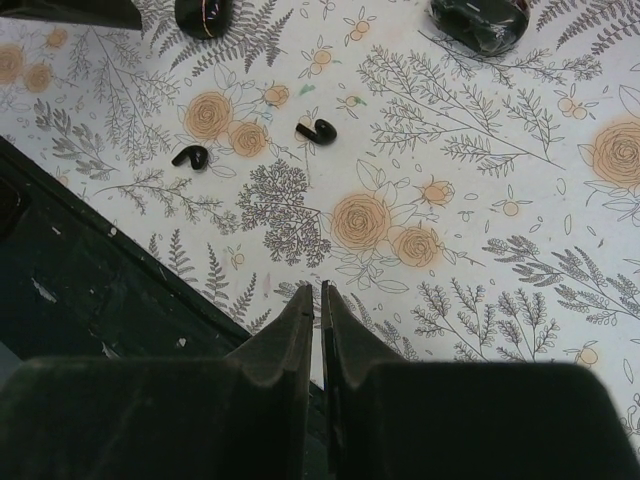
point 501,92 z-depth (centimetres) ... 26.3
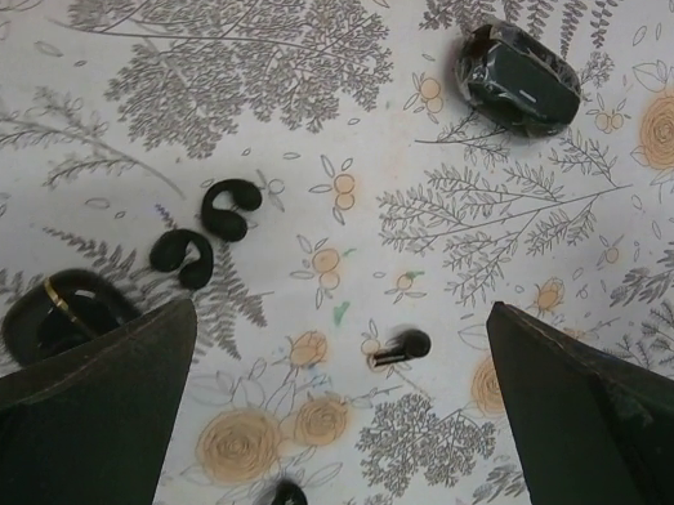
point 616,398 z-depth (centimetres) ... 8.1
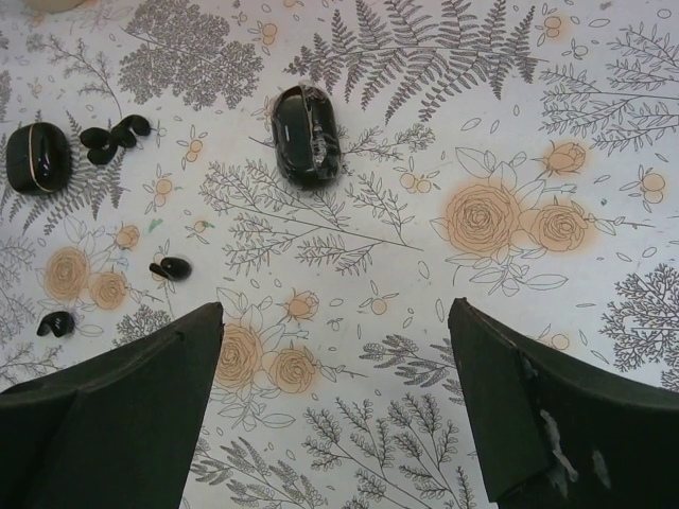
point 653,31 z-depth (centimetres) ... 22.9
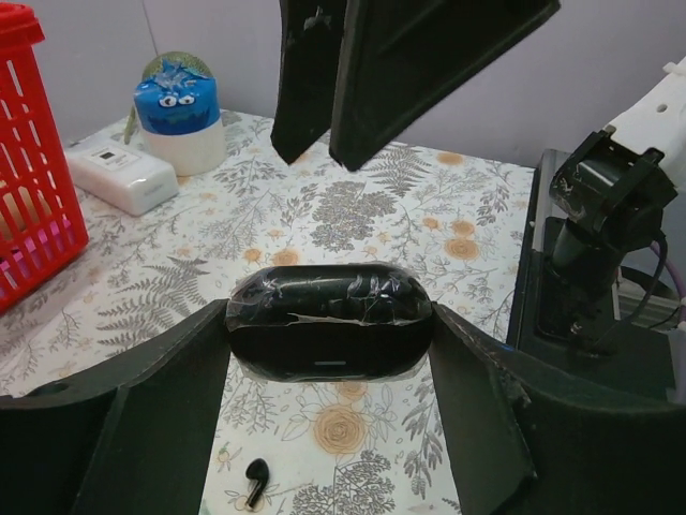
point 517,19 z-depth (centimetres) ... 12.9
